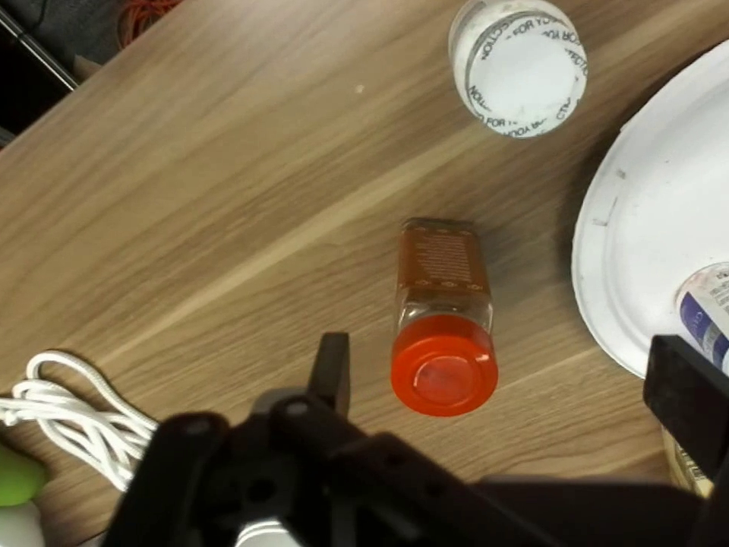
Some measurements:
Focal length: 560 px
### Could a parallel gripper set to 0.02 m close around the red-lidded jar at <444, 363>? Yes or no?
no

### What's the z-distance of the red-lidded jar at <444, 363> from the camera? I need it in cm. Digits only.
22

